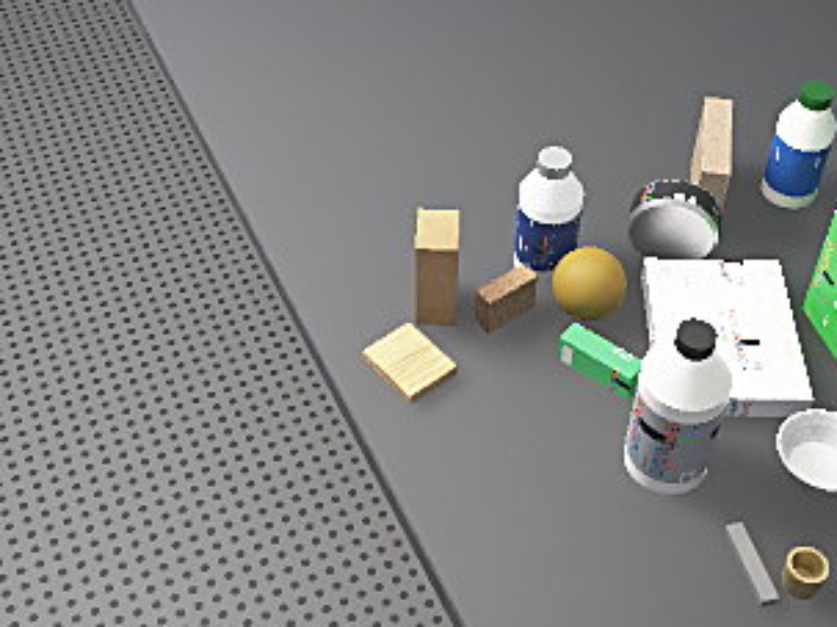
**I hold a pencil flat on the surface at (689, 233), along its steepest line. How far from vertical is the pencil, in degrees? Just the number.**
0

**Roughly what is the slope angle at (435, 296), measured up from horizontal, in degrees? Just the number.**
90

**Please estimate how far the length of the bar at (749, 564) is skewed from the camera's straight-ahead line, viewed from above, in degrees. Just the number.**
14

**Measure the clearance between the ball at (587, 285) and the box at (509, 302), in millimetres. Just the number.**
14

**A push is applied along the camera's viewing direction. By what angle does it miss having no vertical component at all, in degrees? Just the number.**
49

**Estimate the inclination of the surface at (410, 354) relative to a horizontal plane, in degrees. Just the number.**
0

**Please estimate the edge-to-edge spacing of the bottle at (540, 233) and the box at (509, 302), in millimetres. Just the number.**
21

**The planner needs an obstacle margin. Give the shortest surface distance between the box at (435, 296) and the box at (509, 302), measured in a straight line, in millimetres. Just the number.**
17

